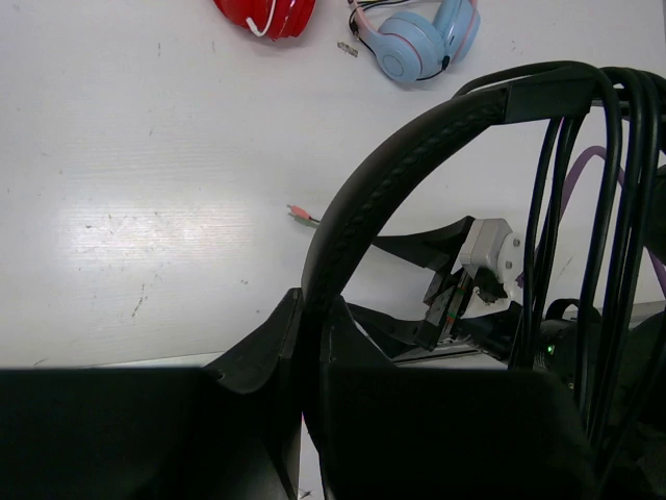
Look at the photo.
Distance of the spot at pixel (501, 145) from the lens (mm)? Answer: about 596 millimeters
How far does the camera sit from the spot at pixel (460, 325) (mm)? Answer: about 348 millimeters
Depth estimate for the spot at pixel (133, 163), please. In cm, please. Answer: about 48.2 centimeters
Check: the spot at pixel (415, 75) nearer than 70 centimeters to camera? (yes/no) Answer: yes
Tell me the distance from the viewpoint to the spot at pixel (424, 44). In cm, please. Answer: about 49.1 centimeters
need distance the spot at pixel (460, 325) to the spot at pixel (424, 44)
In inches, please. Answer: about 13.6 inches
